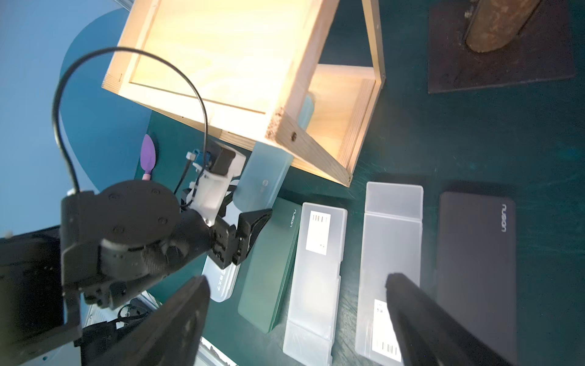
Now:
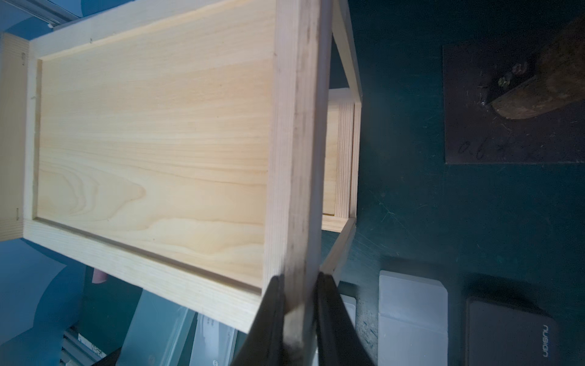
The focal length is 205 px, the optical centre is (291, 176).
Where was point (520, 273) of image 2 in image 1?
[489, 175]
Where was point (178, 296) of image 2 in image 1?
[214, 93]
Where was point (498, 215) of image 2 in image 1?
[471, 129]
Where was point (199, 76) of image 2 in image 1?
out of view
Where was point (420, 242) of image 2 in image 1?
[404, 158]
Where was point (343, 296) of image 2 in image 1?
[336, 207]
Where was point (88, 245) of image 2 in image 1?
[159, 92]
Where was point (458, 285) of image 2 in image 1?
[435, 190]
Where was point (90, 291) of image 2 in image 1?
hidden
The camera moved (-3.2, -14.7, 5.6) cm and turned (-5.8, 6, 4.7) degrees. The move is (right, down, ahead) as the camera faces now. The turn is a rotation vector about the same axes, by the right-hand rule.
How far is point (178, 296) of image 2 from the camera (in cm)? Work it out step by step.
Match in image 1: (214, 93)
Lens distortion: small, but non-square pixels can throw off triangulation
Estimated depth ≈ 11.8 cm
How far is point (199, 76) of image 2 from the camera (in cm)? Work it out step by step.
Match in image 1: out of view, so can't triangulate
Estimated depth ≈ 12.2 cm
